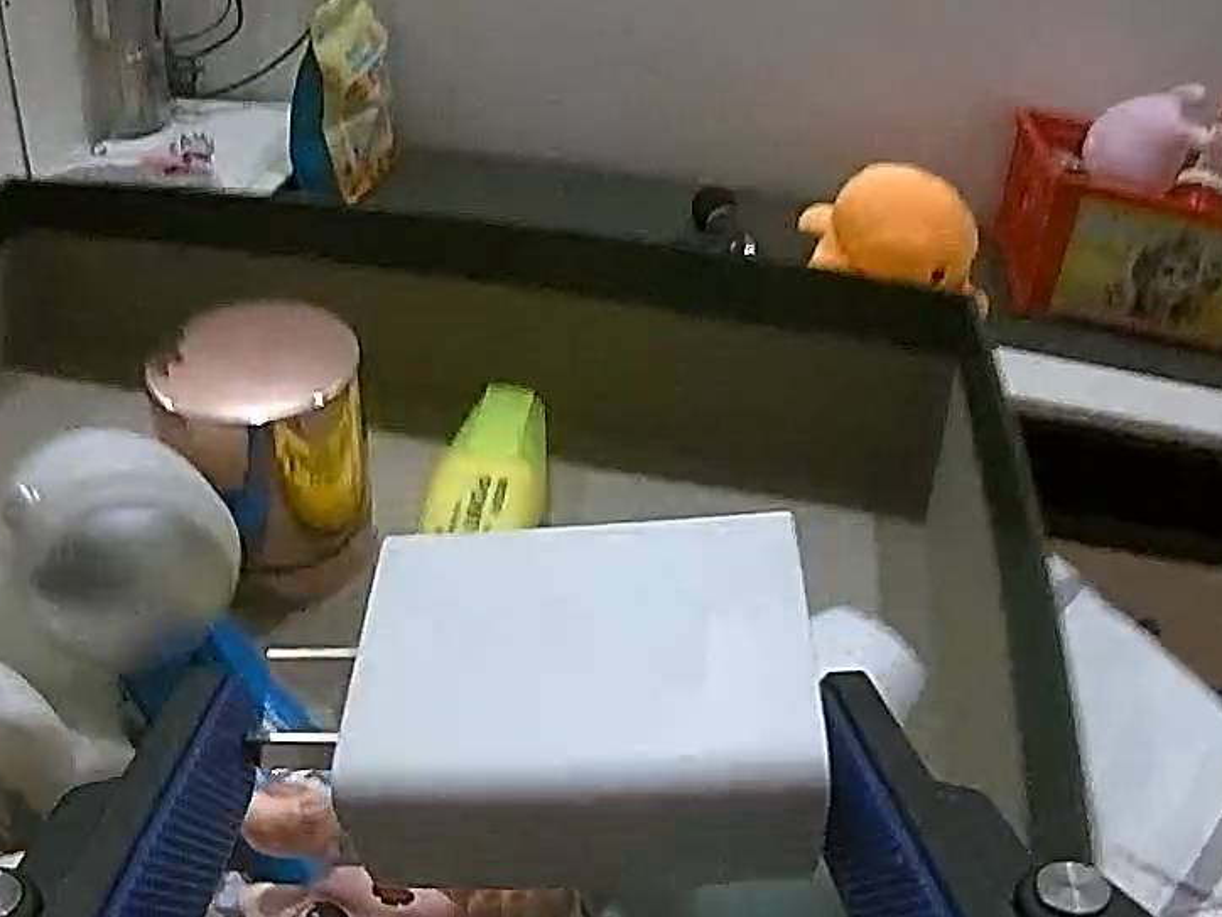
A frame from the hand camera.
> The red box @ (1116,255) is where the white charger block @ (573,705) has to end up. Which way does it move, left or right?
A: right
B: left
A: right
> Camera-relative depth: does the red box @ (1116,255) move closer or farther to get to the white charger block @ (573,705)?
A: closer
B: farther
A: closer
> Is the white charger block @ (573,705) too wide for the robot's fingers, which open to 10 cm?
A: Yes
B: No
B: No
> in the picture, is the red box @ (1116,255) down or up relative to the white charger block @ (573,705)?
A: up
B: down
A: up
